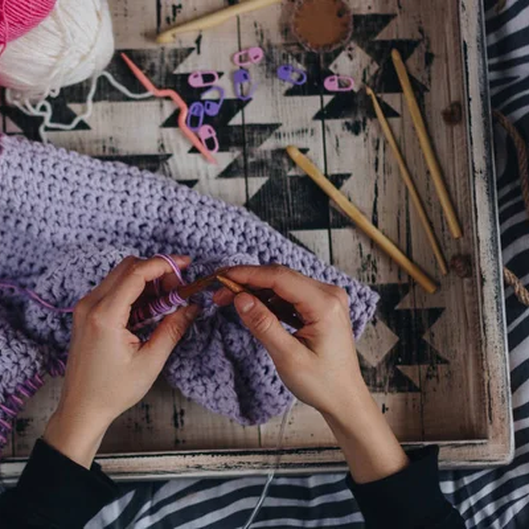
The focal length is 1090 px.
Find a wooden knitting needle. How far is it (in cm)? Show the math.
Location: (426, 147)
Opposite edges: (393, 49), (458, 237)
Apparent size = √((458 − 393)² + (237 − 49)²) = 199 px
Real size ≈ 15.0 cm
Distance from the camera = focal length × real size ÷ apparent size = 1090 × 15.0 ÷ 199 = 82.2 cm
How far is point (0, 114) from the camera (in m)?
0.842
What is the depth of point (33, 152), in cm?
80.3
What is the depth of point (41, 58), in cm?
78.4
